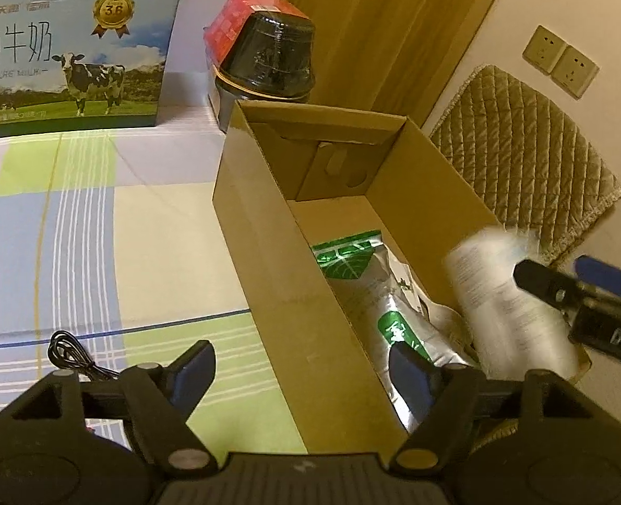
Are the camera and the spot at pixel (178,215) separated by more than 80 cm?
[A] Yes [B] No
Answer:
B
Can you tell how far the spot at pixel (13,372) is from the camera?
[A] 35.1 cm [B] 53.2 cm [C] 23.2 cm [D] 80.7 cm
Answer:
C
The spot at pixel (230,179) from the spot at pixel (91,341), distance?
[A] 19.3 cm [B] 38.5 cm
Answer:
A
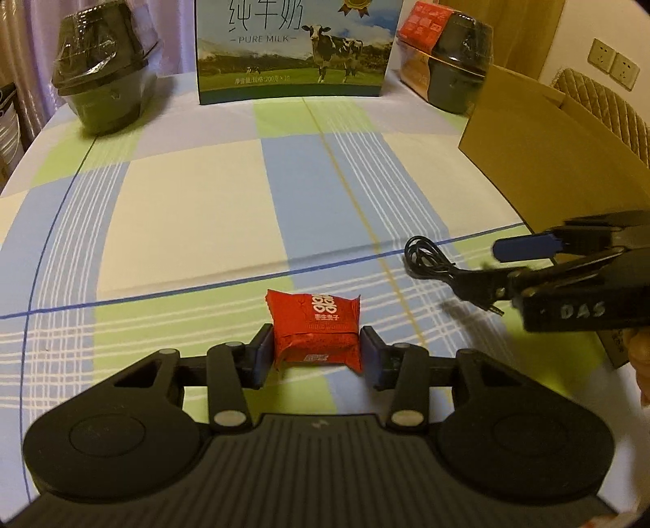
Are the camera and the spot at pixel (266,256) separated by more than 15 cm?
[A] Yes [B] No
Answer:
A
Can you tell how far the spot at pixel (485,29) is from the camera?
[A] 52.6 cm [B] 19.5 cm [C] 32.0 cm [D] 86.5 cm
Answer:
C
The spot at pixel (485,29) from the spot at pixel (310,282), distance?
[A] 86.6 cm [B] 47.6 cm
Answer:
B
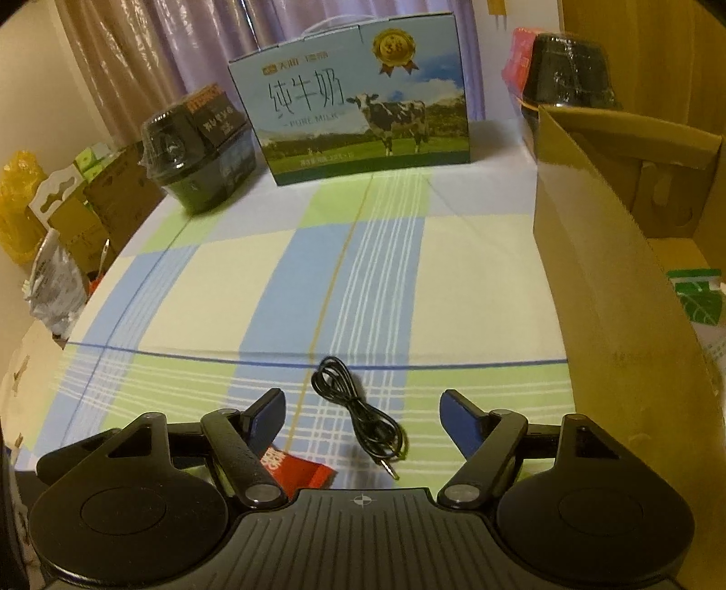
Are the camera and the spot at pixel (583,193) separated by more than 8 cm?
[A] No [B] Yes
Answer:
B
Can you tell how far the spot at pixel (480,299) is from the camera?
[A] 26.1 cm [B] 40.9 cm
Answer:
A
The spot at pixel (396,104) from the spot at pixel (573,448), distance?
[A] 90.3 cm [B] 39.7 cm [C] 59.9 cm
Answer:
B
